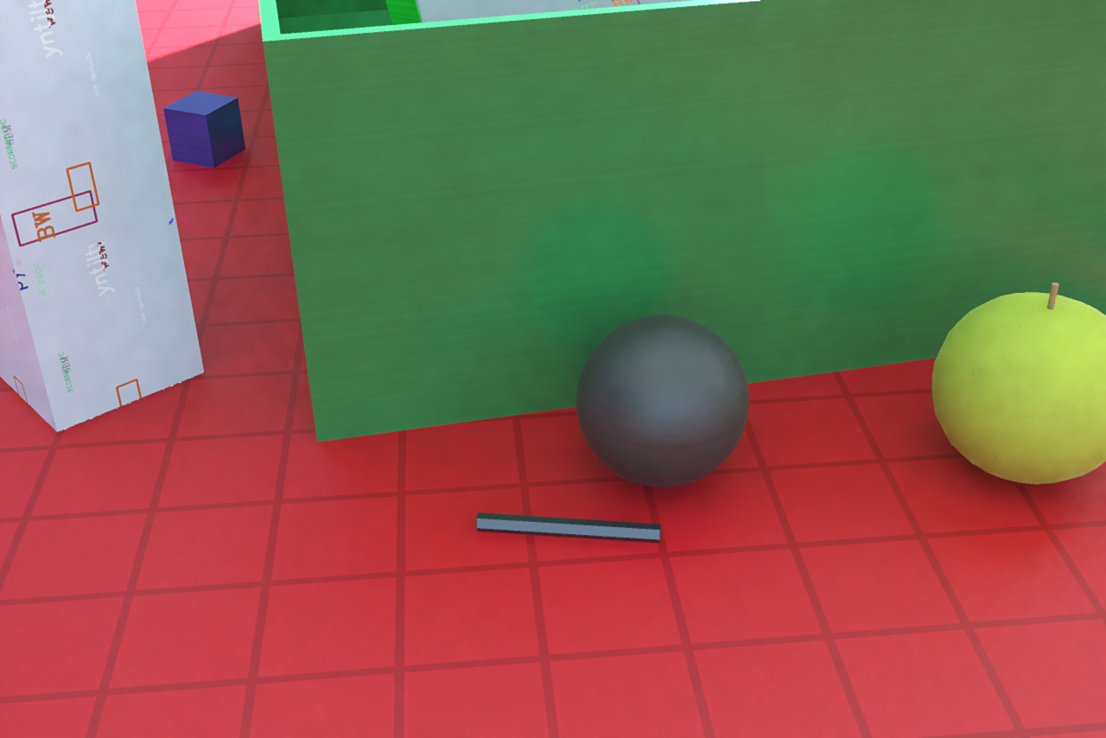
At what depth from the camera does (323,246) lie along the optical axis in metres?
0.50

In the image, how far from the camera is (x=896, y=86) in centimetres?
52.0

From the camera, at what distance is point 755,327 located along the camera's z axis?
0.56 metres

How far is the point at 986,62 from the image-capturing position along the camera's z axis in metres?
0.52

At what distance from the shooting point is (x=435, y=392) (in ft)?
1.79

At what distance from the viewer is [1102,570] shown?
0.47 meters

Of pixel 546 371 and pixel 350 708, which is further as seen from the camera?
pixel 546 371

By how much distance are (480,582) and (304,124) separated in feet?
0.58

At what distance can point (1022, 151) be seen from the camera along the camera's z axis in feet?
1.80

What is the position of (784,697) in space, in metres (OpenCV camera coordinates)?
(0.074, 0.105, 0.421)

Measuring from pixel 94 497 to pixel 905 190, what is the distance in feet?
1.15

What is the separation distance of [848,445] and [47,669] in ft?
1.03

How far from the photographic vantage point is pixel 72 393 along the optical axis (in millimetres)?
553

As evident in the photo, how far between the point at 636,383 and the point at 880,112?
0.15m

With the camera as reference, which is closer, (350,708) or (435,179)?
(350,708)

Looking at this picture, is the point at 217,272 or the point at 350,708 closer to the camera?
the point at 350,708

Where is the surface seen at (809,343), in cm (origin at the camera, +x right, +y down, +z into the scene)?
(11.2, -1.1, 57.6)
